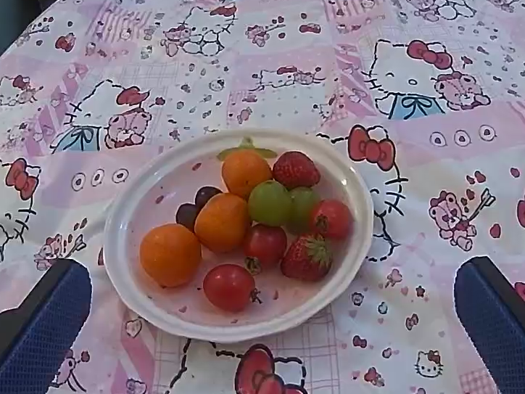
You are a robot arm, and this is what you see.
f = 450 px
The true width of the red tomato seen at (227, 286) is 3.3 cm.
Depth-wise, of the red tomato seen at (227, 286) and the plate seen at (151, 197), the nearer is the red tomato.
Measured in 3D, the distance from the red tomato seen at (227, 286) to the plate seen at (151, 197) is 11.8 cm.
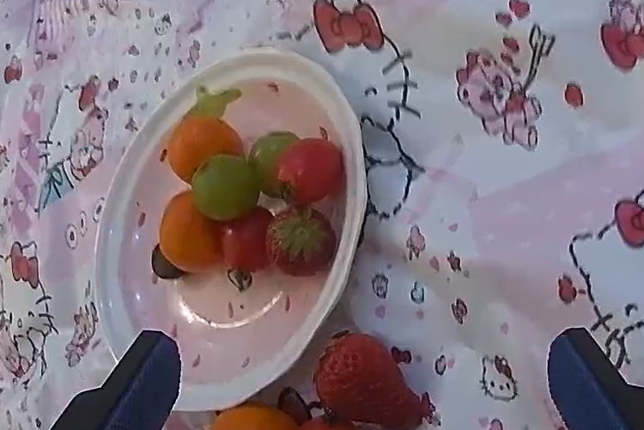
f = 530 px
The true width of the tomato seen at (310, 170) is 3.0 cm.
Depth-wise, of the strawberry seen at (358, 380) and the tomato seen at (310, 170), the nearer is the strawberry.
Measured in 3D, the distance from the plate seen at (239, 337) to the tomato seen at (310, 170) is 9.8 cm.
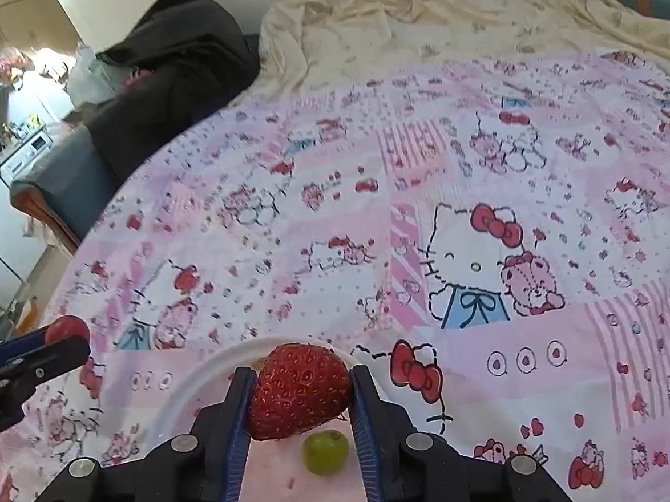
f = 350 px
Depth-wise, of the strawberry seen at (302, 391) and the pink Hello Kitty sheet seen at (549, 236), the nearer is the strawberry.
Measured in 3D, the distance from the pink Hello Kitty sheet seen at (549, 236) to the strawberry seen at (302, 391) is 26.4 cm.
